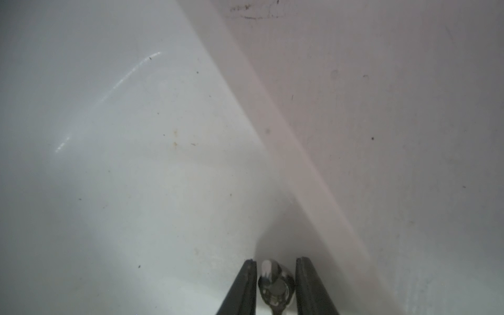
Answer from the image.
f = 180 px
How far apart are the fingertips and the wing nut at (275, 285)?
0.4 in
